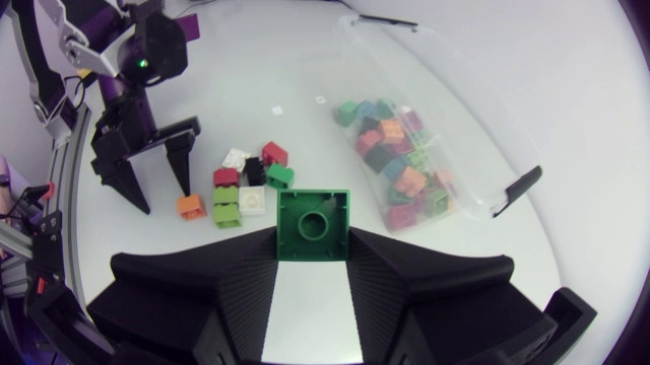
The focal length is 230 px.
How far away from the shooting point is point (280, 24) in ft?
1.883

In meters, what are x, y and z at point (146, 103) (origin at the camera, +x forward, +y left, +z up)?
(0.202, 0.191, 0.076)

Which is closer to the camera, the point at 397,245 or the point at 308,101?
the point at 397,245

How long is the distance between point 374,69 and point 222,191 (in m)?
0.219

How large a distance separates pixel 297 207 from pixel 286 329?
0.204m

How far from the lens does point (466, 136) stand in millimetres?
292

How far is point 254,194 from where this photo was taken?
27.8cm

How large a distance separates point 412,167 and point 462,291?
0.194m

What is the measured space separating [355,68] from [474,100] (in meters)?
0.182

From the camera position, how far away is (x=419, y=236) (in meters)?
0.300

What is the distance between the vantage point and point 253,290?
6.2cm

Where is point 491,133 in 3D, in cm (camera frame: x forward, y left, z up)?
(25.0, -24.3, 5.2)

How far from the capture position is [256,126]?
1.191 feet

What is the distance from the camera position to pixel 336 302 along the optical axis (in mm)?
244

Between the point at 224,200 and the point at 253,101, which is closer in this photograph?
the point at 224,200

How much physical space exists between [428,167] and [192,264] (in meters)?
0.198

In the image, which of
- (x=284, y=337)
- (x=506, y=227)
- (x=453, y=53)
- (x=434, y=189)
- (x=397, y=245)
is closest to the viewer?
(x=397, y=245)

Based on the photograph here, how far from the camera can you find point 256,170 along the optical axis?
286mm

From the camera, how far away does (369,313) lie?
6.3 cm

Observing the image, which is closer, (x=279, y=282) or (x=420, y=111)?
(x=420, y=111)

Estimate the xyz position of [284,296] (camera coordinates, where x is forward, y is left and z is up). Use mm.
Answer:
(241, 36, -148)

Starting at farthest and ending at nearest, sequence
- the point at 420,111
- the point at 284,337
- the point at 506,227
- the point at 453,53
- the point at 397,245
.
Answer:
the point at 506,227, the point at 453,53, the point at 284,337, the point at 420,111, the point at 397,245

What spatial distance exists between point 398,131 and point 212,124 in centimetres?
29.0
